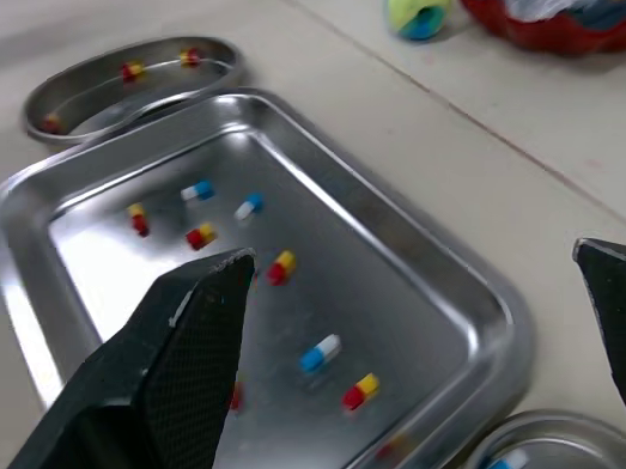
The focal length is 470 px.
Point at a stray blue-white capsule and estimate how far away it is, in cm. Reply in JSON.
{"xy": [326, 351], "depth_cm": 24.2}
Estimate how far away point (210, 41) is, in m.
0.428
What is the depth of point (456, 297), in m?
0.256
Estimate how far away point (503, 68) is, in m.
0.415
